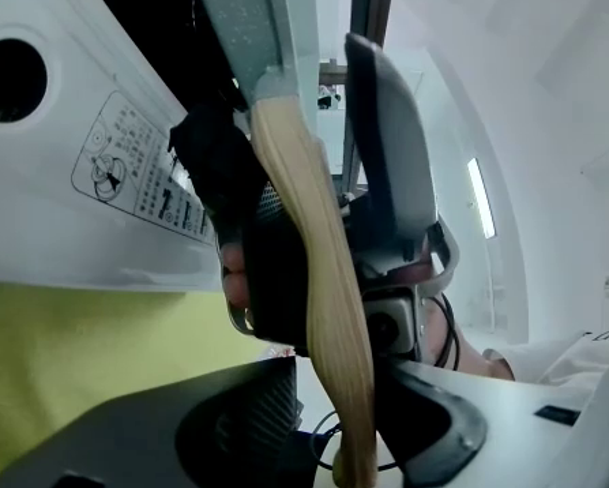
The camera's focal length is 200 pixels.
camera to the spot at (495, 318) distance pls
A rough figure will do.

2.0m.

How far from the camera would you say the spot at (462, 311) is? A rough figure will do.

2.7m.

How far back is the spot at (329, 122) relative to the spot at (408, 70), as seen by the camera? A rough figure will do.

1.2m.

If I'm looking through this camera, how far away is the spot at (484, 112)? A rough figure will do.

1.2m.

